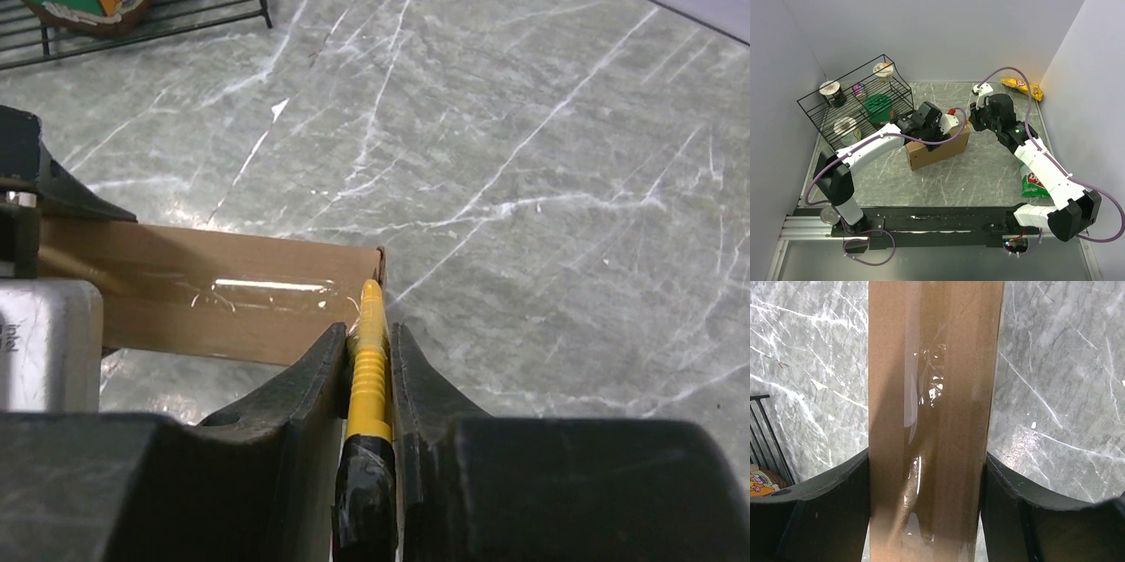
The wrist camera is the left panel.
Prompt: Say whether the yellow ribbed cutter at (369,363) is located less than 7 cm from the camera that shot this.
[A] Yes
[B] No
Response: B

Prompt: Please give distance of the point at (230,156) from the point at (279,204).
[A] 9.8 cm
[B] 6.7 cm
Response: B

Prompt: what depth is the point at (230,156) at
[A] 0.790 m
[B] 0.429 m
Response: B

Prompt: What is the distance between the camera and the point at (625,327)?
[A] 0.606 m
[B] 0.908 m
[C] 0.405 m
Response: C

